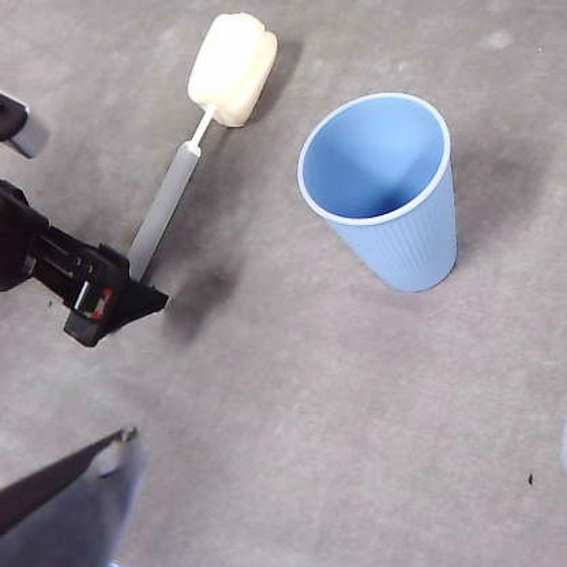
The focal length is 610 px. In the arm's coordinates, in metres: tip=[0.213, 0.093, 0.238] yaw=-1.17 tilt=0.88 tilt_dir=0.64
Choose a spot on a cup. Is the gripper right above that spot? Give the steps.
Cup: pixel (374, 166)
Where the gripper would land: (470, 565)
Error right in the picture: about -0.036 m
Error up in the picture: about 0.224 m
Picture right, in the arm's axes = (cos(yaw), sin(yaw)) = (cos(-1.17), sin(-1.17)) = (0.390, -0.921)
Picture up, in the arm's axes = (-sin(yaw), cos(yaw)) = (0.921, 0.390)
Move = error right * picture right + error up * picture up = -0.036 * (0.390, -0.921) + 0.224 * (0.921, 0.390) = (0.192, 0.121) m
Goal = tip + move = (0.213, 0.093) + (0.192, 0.121) = (0.405, 0.214) m
Distance to move = sqrt(0.192^2 + 0.121^2) = 0.227 m
Lined up (within 0.02 m)? 0.227 >= 0.02, so no
